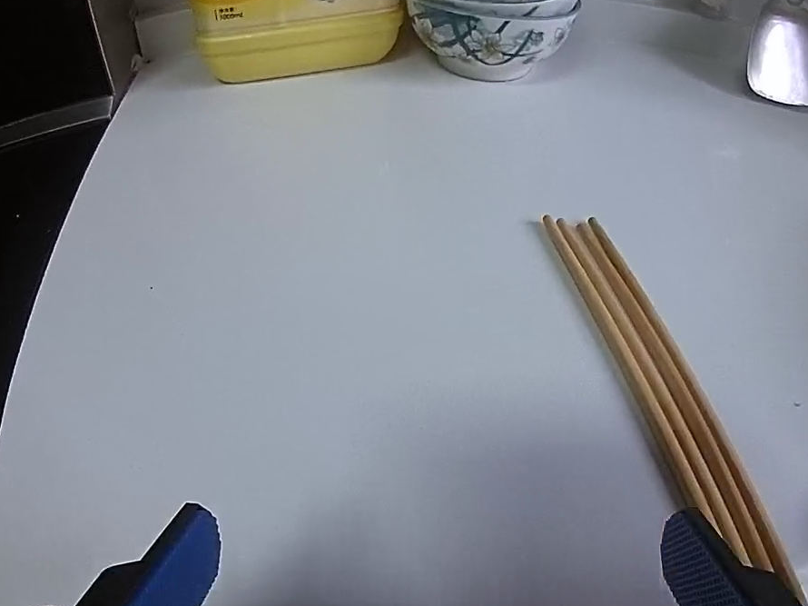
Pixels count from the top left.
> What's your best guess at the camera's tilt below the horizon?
About 51°
